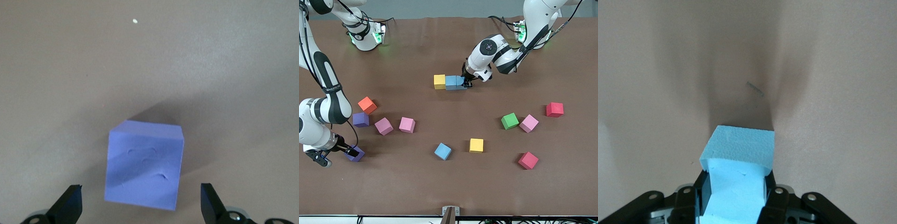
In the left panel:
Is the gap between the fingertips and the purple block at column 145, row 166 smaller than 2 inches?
yes

